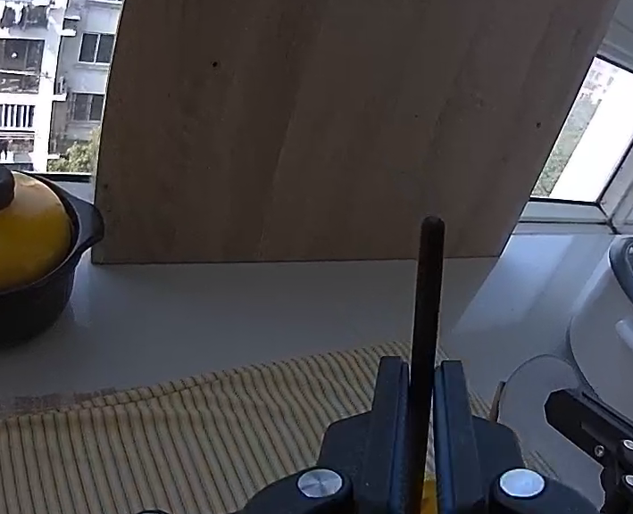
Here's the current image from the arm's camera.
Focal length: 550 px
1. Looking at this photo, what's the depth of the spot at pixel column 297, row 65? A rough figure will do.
Roughly 461 millimetres from the viewpoint.
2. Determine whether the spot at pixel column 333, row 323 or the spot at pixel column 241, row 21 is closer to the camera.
Should be the spot at pixel column 241, row 21.
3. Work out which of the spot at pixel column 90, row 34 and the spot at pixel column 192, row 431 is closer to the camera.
I'd say the spot at pixel column 192, row 431.
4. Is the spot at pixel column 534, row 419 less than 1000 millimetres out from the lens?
Yes
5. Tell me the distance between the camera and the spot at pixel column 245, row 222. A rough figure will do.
It's roughly 543 millimetres from the lens.
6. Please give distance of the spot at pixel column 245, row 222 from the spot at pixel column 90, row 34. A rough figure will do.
It's about 242 millimetres.
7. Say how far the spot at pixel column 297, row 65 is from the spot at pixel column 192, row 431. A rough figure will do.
Roughly 311 millimetres in a straight line.
